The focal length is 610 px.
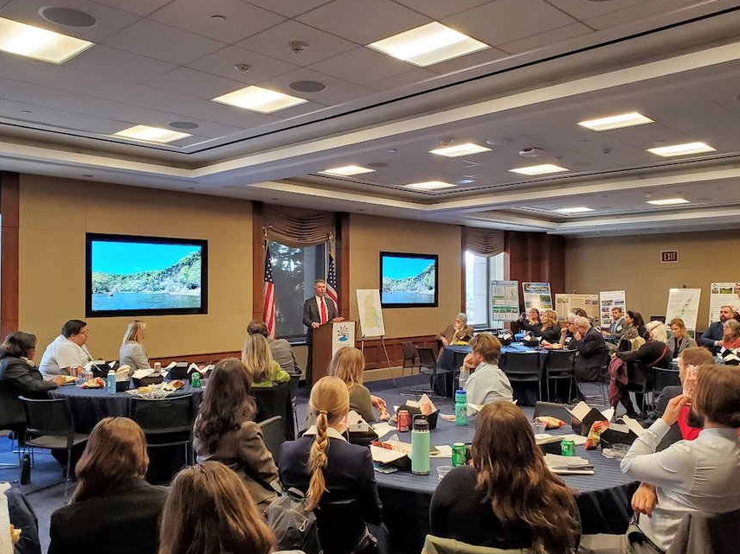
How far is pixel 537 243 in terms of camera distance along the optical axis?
15.8 meters

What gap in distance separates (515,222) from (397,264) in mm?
3060

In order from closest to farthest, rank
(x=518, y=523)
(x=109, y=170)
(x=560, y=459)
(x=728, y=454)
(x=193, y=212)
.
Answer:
(x=518, y=523)
(x=728, y=454)
(x=560, y=459)
(x=109, y=170)
(x=193, y=212)

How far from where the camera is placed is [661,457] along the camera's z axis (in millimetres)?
2347

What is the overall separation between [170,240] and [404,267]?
505 cm

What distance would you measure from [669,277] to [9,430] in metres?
14.0

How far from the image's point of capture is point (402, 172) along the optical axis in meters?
8.49

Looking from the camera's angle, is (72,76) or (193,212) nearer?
(72,76)

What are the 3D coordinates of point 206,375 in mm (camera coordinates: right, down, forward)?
(-1635, 985, 6160)

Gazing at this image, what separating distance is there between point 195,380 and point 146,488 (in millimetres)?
3742

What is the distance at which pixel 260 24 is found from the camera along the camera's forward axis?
147 inches

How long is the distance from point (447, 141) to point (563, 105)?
1.71 metres

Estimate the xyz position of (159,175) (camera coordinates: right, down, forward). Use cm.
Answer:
(-260, -125, 760)

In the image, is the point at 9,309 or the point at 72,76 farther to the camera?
the point at 9,309

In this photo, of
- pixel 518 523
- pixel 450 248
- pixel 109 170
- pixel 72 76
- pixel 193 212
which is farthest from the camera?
pixel 450 248

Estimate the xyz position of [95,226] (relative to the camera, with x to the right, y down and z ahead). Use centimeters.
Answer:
(-359, -67, 806)

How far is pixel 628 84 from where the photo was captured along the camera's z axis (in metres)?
4.37

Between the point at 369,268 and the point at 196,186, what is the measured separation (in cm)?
419

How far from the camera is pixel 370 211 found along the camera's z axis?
439 inches

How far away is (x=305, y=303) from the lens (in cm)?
1009

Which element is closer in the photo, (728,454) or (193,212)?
(728,454)

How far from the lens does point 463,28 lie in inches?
151

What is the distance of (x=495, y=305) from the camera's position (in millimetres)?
14151
